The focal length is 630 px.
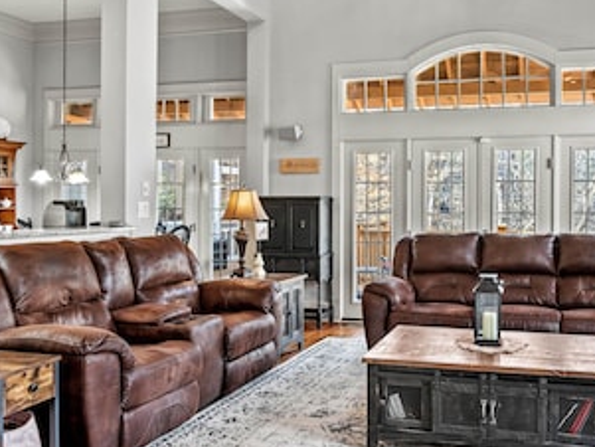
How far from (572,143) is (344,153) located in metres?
2.47

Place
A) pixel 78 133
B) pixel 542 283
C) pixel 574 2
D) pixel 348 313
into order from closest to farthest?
pixel 542 283 → pixel 574 2 → pixel 348 313 → pixel 78 133

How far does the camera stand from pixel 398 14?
680cm

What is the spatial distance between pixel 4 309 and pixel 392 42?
483 cm

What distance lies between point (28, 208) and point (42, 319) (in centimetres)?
602

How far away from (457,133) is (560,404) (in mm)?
4044

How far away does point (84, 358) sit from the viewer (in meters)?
3.10

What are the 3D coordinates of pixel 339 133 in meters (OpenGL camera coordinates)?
(0.49, 1.01, -7.08)

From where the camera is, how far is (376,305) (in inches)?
195

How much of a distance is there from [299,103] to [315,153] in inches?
23.9

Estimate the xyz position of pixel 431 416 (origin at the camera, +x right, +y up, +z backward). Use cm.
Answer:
(70, -99, -320)

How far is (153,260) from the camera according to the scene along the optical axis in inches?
184

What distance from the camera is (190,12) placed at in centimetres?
823

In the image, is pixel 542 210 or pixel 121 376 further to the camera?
pixel 542 210

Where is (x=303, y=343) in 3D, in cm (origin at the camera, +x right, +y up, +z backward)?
(8, -109, -593)

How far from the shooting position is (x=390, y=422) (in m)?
3.29

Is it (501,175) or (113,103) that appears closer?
(113,103)

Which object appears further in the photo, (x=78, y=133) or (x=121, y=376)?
(x=78, y=133)

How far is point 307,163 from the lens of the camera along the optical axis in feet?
23.8

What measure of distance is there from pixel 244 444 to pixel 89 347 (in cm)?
95

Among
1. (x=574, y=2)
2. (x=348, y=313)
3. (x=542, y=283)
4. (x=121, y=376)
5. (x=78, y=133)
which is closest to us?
(x=121, y=376)

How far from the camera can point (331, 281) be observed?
720cm

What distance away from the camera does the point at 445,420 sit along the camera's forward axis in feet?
10.4
